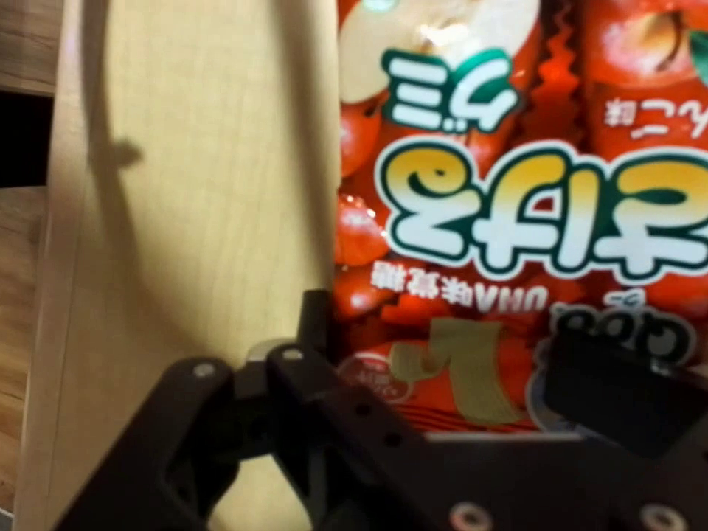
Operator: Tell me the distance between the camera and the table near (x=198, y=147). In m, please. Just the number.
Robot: 0.168
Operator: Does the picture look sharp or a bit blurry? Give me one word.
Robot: Blurry
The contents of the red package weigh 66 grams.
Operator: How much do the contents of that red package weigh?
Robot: The contents of the red package weigh 66 grams.
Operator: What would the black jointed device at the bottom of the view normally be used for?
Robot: Gripping and picking up objects
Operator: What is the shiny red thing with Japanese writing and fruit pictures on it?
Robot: It is a packet of Japanese apple-flavored gummy candy.
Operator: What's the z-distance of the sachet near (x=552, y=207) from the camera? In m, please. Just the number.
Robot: 0.129
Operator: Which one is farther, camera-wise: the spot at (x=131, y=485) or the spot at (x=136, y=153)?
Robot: spot at (x=136, y=153)
